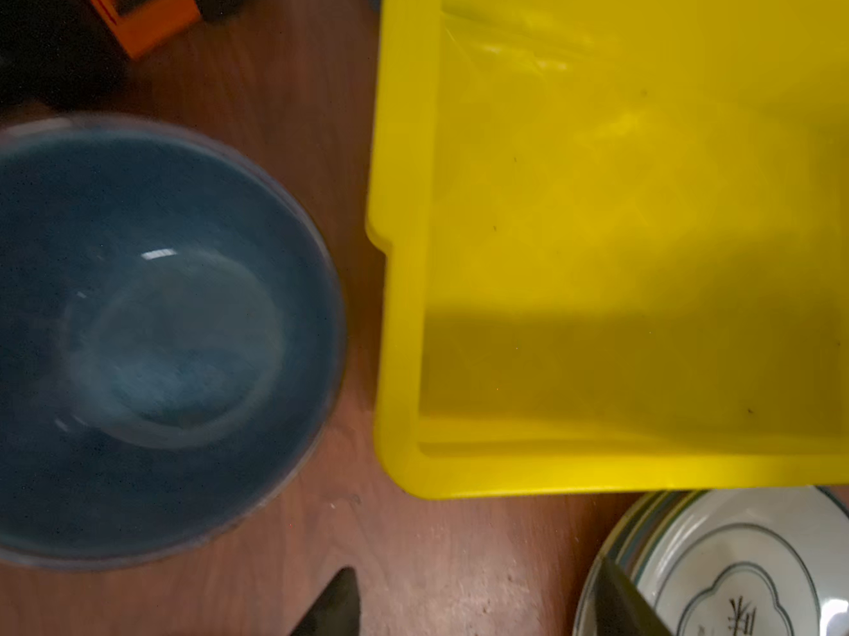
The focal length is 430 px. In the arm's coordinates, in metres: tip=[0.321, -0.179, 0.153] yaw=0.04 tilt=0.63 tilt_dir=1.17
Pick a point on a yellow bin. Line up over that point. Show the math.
Yellow bin: at (708, 239)
Spot straight below the gripper: (396, 470)
Offset right in the image ≈ 0.209 m
Offset up in the image ≈ 0.134 m
Image right, in the arm's axes = (cos(yaw), sin(yaw)) = (cos(0.04), sin(0.04)) = (0.999, 0.040)
Image up, in the arm's axes = (-sin(yaw), cos(yaw)) = (-0.040, 0.999)
Move = offset right * image right + offset up * image up = 0.209 * (0.999, 0.040) + 0.134 * (-0.040, 0.999) = (0.203, 0.142) m
Goal = tip + move = (0.321, -0.179) + (0.203, 0.142) = (0.524, -0.037) m
Length of the move = sqrt(0.203^2 + 0.142^2) = 0.248 m
Lined up before moving (within 0.02 m)? 0.248 >= 0.02, so no
